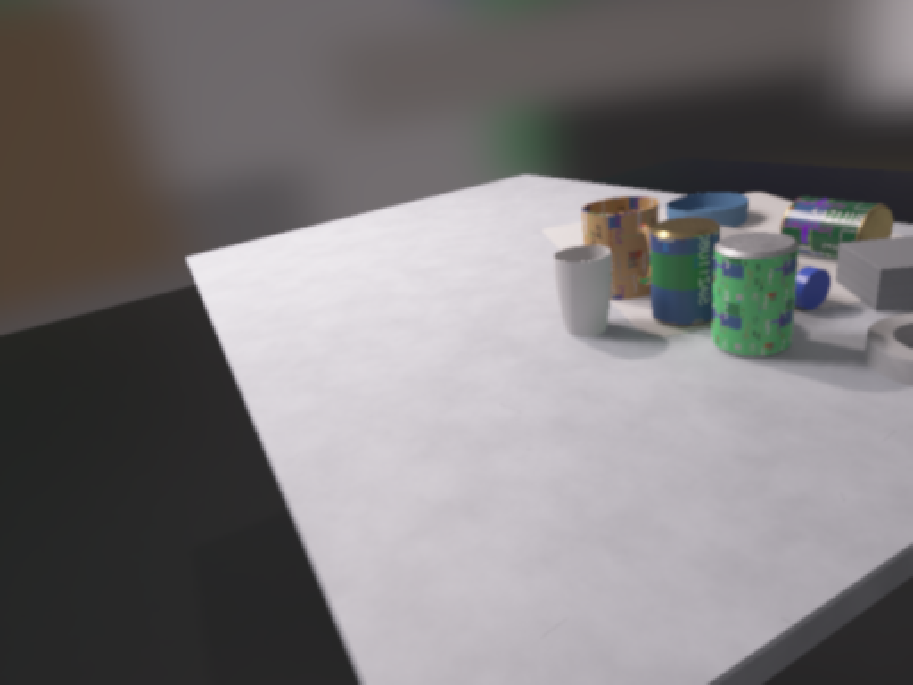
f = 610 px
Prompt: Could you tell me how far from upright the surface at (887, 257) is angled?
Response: 90 degrees

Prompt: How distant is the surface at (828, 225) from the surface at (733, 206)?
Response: 31.2 centimetres

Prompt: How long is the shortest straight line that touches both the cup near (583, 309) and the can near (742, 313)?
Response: 11.1 centimetres

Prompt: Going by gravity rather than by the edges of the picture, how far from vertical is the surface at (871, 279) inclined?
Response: 1 degree

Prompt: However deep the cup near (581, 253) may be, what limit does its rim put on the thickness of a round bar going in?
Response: 6.2 centimetres

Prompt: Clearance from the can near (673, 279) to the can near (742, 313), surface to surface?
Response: 2.6 centimetres

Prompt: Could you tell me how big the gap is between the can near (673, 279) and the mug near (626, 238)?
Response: 0.7 centimetres

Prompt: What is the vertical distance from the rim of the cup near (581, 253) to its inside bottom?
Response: 8.7 centimetres

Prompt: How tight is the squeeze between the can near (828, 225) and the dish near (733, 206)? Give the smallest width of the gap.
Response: 13.9 centimetres

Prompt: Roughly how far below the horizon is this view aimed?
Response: 24 degrees

